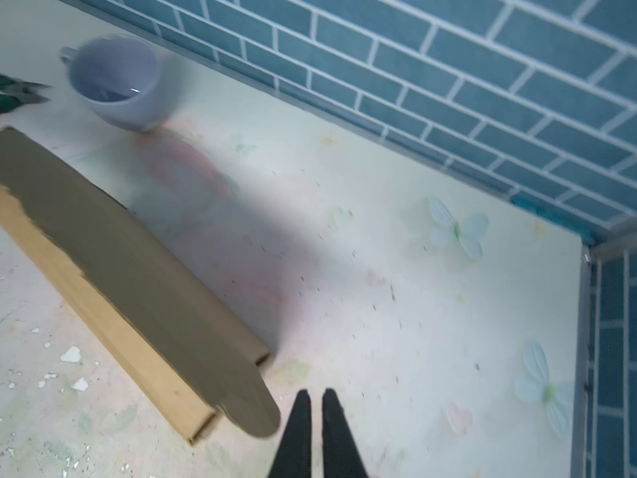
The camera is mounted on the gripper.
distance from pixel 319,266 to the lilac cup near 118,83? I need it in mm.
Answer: My estimate is 417 mm.
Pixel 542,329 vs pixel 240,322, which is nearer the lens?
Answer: Closer: pixel 240,322
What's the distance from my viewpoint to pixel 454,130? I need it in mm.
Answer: Approximately 449 mm.
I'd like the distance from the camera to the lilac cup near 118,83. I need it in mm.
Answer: Its depth is about 429 mm.
